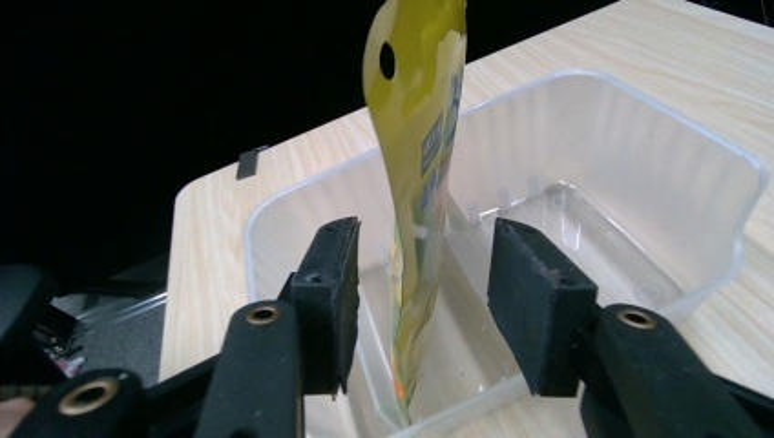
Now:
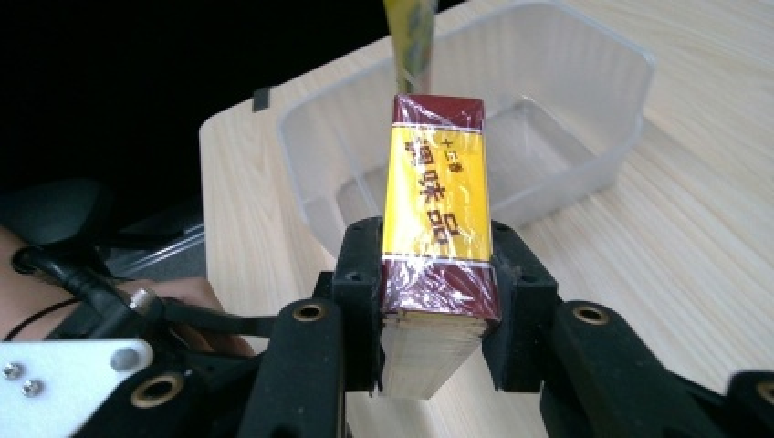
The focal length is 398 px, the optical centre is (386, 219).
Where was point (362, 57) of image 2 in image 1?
[364, 118]
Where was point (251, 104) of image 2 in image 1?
[235, 170]
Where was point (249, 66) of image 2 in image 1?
[249, 114]
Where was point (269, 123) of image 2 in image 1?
[253, 195]
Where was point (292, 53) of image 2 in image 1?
[296, 101]
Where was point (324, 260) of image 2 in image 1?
hidden
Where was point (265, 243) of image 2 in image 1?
hidden
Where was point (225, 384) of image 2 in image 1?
on the gripper
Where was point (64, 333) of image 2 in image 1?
out of view
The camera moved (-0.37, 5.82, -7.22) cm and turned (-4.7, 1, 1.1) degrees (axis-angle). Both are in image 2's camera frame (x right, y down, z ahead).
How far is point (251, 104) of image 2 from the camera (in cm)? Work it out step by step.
In image 1: (235, 170)
Lens distortion: small
Without the rotation = (235, 170) rotated by (4.7, -1, -1.1) degrees = (224, 139)
Shift in y = 139 - 104 = 35 px
Pixels from centre = 139 - 219 = -80 px
Depth = (focal length × move down - pixels from centre × move ahead) / shift = (398 × 5.82 - (-80) × (-7.22)) / 35 = (2316.36 - 577.6) / 35 = 1738.76 / 35 = 49.7 cm
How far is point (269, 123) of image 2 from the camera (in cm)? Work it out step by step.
In image 1: (253, 195)
Lens distortion: small
Without the rotation = (253, 195) rotated by (4.7, -1, -1.1) degrees = (243, 164)
Shift in y = 164 - 123 = 41 px
Pixels from centre = 164 - 219 = -55 px
Depth = (focal length × move down - pixels from centre × move ahead) / shift = (398 × 5.82 - (-55) × (-7.22)) / 41 = (2316.36 - 397.1) / 41 = 1919.26 / 41 = 46.8 cm
